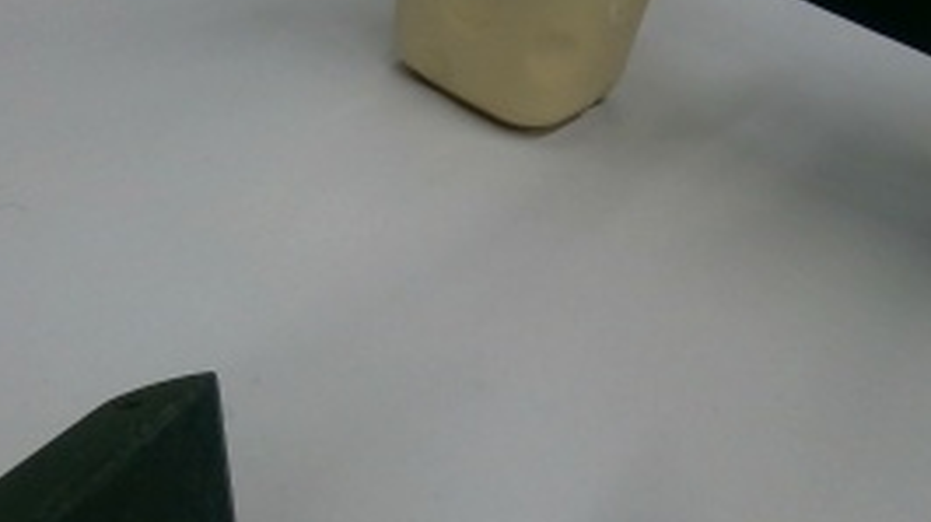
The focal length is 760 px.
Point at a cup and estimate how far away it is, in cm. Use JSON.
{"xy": [537, 15], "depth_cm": 26.5}
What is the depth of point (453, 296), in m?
0.229
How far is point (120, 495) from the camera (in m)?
0.064
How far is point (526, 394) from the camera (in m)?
0.209
